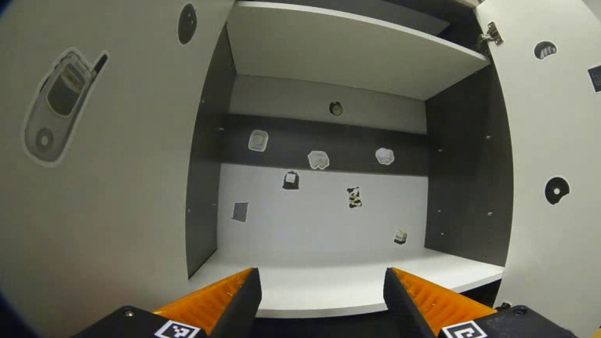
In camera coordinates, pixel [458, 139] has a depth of 17in.
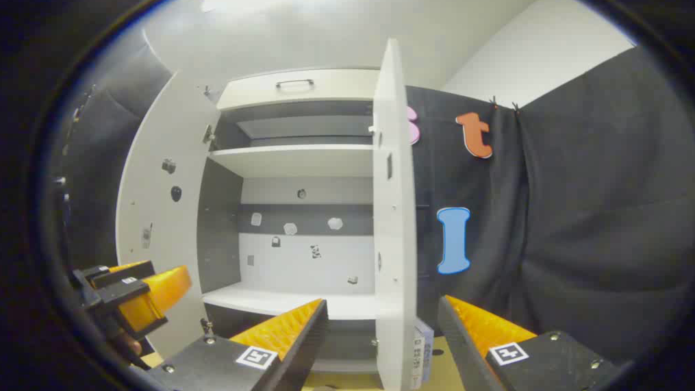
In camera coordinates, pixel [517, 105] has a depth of 36in.
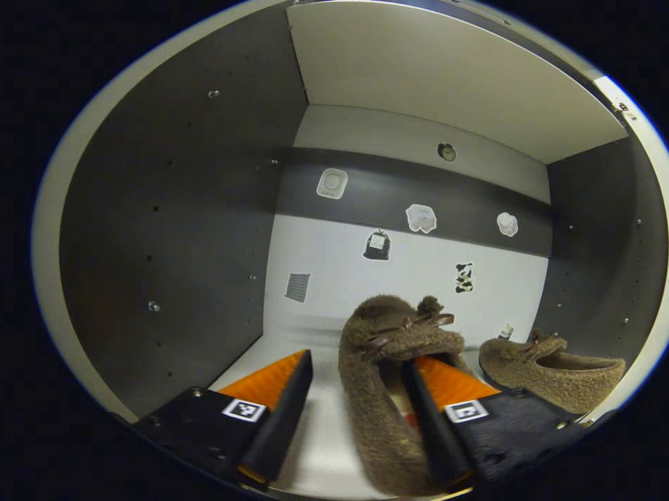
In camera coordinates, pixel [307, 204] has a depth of 12in.
